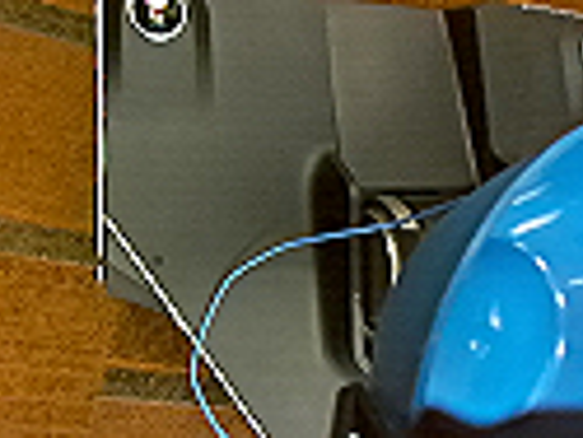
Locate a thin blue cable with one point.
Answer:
(249,263)

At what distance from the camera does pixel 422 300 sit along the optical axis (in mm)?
162

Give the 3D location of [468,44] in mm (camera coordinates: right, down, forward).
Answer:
(225, -222, 536)

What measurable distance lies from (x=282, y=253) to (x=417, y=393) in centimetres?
24.8

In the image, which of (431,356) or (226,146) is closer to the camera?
(431,356)

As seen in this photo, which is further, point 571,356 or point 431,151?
point 431,151

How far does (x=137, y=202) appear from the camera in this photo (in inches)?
17.08

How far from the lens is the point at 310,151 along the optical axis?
45.7cm

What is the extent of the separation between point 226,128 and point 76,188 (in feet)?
1.062

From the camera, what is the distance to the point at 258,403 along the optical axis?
365mm

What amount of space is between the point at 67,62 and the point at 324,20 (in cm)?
42.2

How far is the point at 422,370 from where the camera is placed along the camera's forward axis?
0.150 metres

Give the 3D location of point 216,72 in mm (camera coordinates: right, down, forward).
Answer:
(-83, -164, 471)

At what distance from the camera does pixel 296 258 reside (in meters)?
0.389

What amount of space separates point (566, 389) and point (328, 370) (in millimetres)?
233

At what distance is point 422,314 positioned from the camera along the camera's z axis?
0.520 ft

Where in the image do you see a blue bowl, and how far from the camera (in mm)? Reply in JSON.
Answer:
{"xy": [557, 281], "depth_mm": 187}

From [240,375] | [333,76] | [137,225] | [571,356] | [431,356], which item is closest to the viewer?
[431,356]

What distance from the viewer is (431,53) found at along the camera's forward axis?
1.807ft
